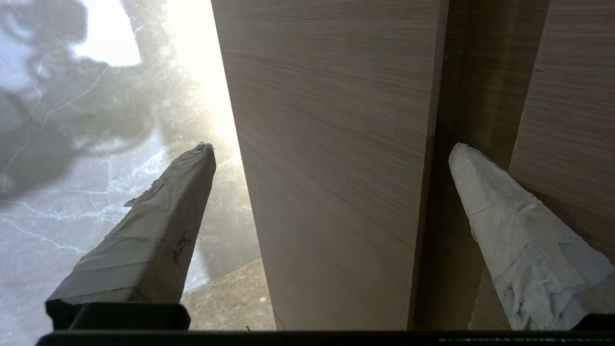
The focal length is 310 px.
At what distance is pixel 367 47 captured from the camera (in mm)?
136

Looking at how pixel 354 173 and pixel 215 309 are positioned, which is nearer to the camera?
pixel 354 173

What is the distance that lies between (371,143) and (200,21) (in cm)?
45.1

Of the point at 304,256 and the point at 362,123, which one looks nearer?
the point at 362,123

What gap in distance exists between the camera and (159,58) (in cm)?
47.6

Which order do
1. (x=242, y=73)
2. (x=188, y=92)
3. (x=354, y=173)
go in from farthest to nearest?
1. (x=188, y=92)
2. (x=242, y=73)
3. (x=354, y=173)

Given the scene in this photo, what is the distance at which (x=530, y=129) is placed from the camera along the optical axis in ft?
0.324

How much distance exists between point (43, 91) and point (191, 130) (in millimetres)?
202

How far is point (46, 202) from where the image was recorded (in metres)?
0.458

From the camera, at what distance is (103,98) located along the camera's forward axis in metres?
0.454

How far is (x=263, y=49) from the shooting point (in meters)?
0.220

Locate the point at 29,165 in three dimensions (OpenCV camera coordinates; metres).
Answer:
(-0.396, -0.012, 0.432)

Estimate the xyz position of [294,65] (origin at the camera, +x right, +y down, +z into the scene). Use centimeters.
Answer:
(-0.9, -6.7, 19.1)

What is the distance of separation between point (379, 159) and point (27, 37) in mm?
488

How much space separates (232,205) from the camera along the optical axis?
62.9cm

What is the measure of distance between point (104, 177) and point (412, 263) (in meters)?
0.504

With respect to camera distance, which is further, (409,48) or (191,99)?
(191,99)

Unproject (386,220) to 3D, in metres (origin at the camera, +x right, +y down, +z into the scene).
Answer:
(0.041, 0.025, 0.165)

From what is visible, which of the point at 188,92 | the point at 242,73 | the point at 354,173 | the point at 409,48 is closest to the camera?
the point at 409,48

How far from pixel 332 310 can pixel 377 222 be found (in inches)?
5.37

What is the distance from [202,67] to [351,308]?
17.59 inches

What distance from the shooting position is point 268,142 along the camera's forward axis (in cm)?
26.7

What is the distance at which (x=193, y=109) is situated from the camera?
52.7cm
